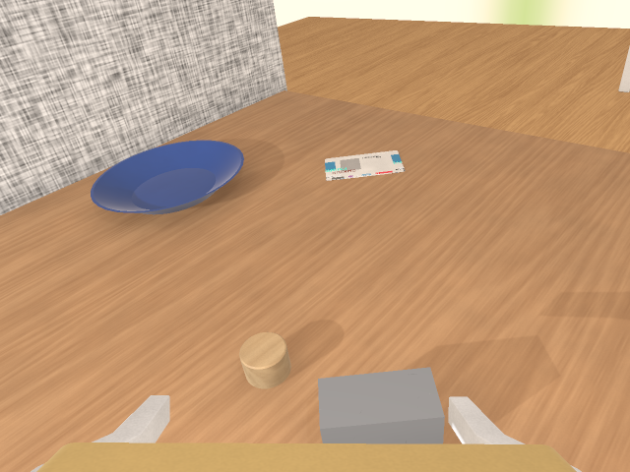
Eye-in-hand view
Seen from the camera, the card @ [363, 165] lies at a depth of 0.522 m.
The straight-line distance between the block @ [381, 408] and the spot at [608, 468] is 0.116 m.
The distance from the camera to the spot at [556, 204] is 0.416 m.
The actual distance between the cylinder @ [265, 360] and the card @ [363, 165] is close to 0.297 m.
Comparing the block @ [381, 408] with the cylinder @ [265, 360], the object at greater depth is the cylinder.
The image puts the plate @ [167, 177] at a depth of 0.554 m.
In camera coordinates, the spot at [345, 224] has a depth of 0.431 m.
